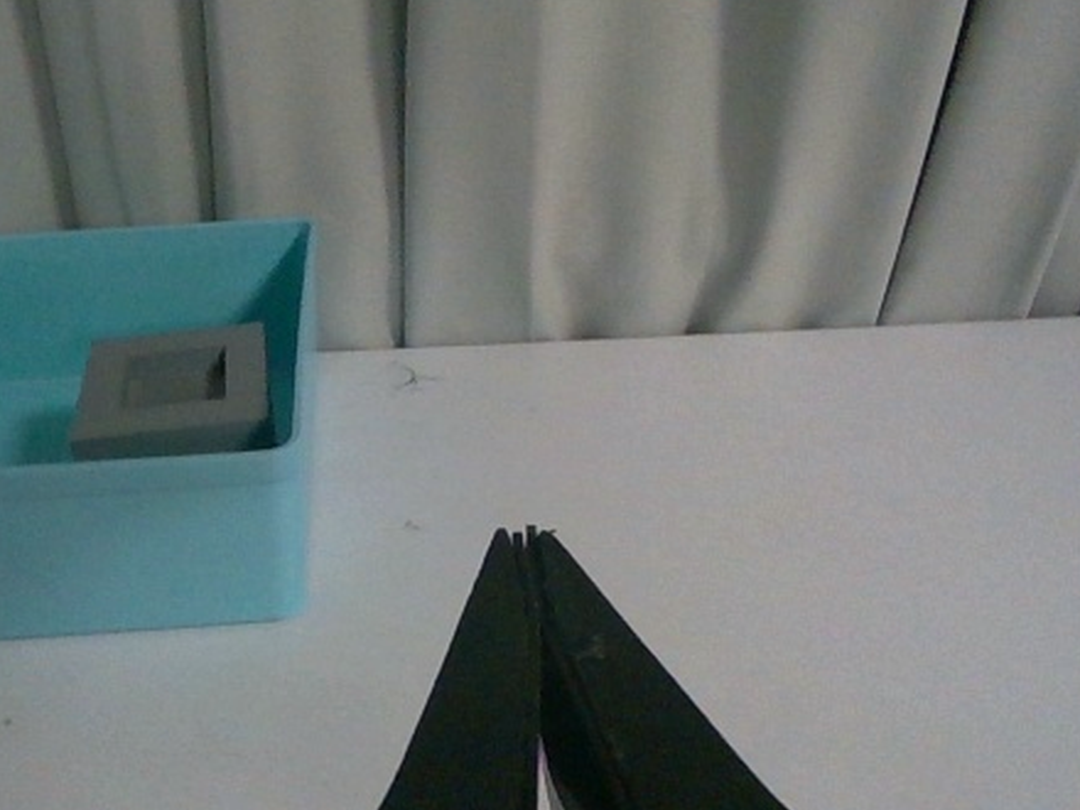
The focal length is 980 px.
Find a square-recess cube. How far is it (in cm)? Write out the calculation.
Location: (185, 393)
Opposite edges: (79, 401), (267, 385)
Span in pixels = sqrt((267 - 79)^2 + (401 - 385)^2) = 189 px
Actual span ≈ 8.9 cm
Depth = focal length * actual span / span in pixels = 980 * 8.9 / 189 = 46.1 cm
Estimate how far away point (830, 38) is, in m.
0.543
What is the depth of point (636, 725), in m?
0.070
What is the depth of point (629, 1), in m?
0.543
